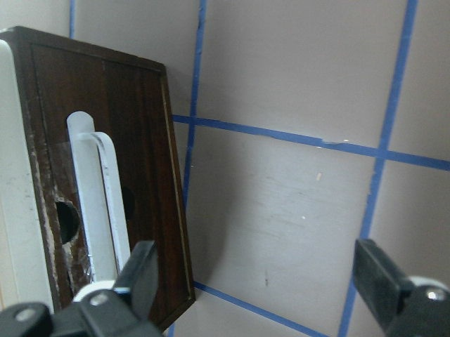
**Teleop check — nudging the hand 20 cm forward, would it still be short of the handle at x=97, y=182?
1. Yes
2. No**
2

